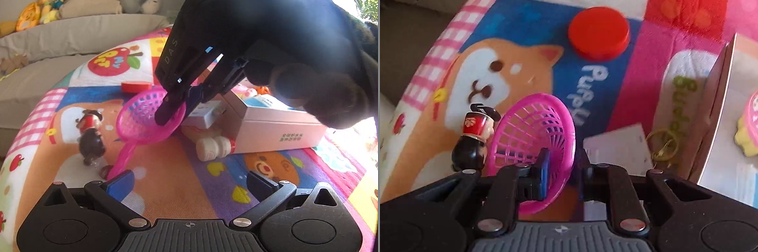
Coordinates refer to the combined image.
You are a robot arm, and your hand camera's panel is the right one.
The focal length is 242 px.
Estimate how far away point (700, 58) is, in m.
0.224
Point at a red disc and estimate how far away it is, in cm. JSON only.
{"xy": [599, 36], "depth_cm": 24.0}
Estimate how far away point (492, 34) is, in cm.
28.8
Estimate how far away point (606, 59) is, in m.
0.243
